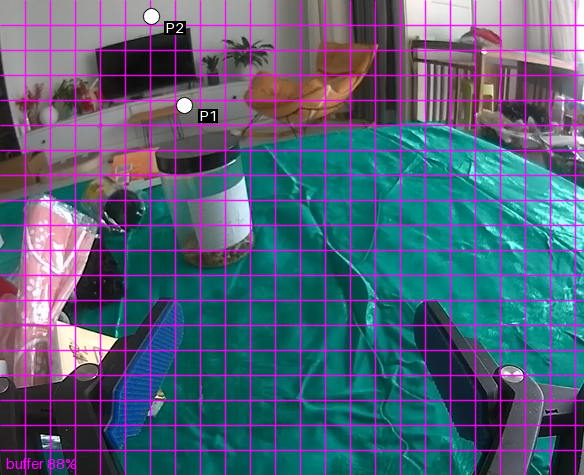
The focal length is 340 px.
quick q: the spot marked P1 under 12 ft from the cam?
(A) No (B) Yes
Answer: B
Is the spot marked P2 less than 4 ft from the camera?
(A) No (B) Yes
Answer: A
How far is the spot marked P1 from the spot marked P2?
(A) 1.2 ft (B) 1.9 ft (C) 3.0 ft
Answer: C
